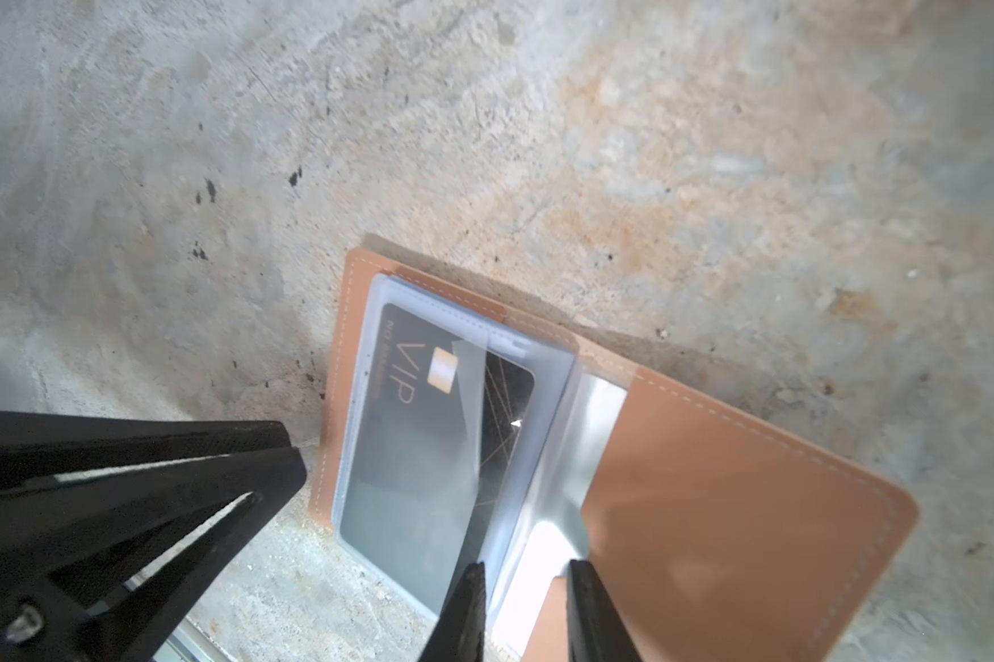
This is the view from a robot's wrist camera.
From the jaws, how far left or right is the tan card holder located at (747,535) (cm)? Roughly is fine. -> 5 right
In the tool frame, what's the up/down move from the current aim to the tan card holder (cm)? Roughly is fine. -> 1 up
If I'm looking through this camera, how far away is the tan card holder (cm)? Roughly is fine. -> 9
